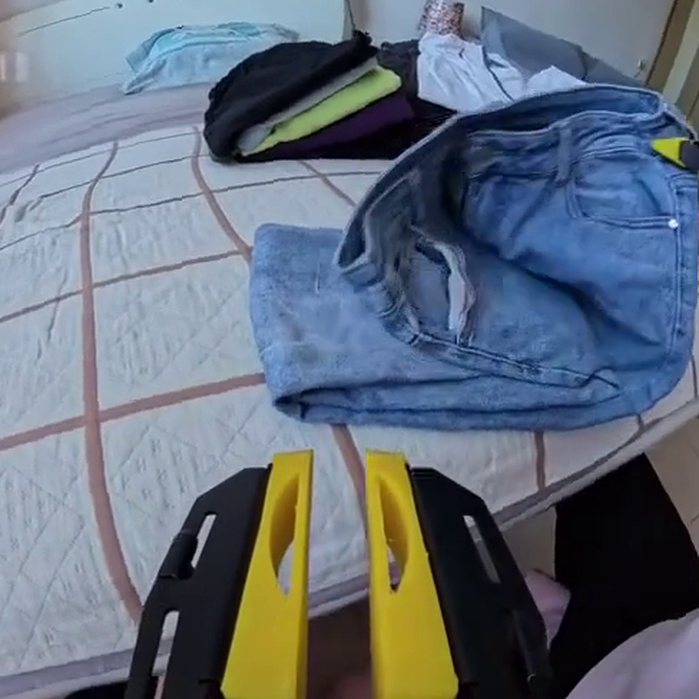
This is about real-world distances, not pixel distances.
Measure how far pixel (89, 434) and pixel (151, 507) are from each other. 8.6 centimetres
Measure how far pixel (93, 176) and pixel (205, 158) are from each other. 21.7 centimetres
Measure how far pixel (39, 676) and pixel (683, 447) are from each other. 182.9 centimetres
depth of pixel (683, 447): 119.0 centimetres
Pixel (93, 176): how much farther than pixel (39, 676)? 47.8 centimetres
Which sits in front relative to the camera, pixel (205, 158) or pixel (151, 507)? Pixel (151, 507)
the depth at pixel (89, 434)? 27.0 centimetres
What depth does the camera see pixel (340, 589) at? 23.5 centimetres
